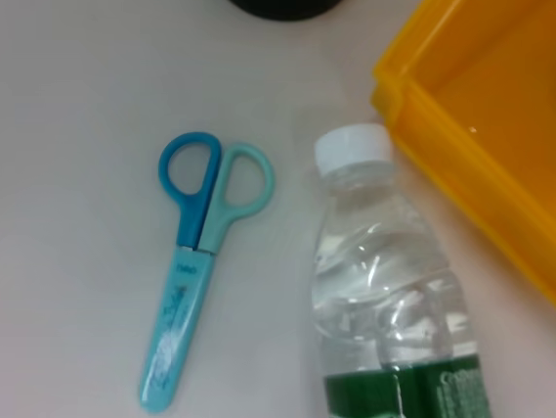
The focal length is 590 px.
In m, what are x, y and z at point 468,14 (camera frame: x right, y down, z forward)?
(0.074, -0.075, 0.232)

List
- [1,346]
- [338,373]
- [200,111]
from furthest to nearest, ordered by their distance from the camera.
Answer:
[200,111] → [1,346] → [338,373]

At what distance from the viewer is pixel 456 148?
8.80 inches

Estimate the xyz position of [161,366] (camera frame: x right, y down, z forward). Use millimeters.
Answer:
(-49, 66, 248)

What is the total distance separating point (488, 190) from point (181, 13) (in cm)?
17.3

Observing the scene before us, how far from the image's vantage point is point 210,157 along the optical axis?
27.3 centimetres

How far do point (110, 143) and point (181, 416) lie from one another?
127mm

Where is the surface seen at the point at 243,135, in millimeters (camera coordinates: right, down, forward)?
(-16, -35, 283)

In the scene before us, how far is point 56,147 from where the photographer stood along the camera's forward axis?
0.905 ft

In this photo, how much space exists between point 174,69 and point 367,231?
130mm

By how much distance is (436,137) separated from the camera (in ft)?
0.755

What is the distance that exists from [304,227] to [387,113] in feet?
0.210

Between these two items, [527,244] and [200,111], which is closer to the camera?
[527,244]

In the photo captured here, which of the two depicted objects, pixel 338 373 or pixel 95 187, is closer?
pixel 338 373

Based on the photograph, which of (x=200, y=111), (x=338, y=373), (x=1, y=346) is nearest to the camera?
(x=338, y=373)

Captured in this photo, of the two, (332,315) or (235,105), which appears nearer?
(332,315)

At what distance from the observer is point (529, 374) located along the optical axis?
261 mm

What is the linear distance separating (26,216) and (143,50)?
0.097 meters

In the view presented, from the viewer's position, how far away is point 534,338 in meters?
0.266

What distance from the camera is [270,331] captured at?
0.849 ft

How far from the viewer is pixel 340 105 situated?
0.951 feet

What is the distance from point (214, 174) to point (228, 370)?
87 millimetres

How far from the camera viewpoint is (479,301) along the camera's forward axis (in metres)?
0.269
